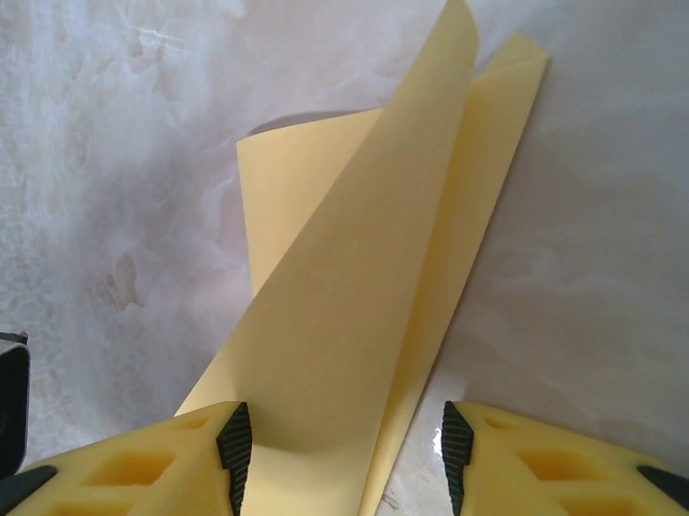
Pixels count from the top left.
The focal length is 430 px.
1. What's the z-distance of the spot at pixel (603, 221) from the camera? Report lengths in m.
0.071
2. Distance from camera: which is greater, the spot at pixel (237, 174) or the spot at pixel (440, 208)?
spot at pixel (237, 174)
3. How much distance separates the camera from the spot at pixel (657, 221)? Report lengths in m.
0.066
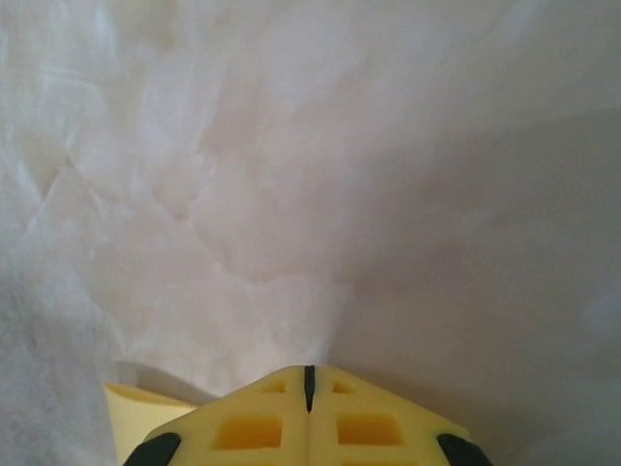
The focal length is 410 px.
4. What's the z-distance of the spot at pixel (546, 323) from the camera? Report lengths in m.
0.071
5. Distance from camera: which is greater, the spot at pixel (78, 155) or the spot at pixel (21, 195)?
spot at pixel (21, 195)
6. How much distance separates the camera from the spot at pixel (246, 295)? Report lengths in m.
0.111
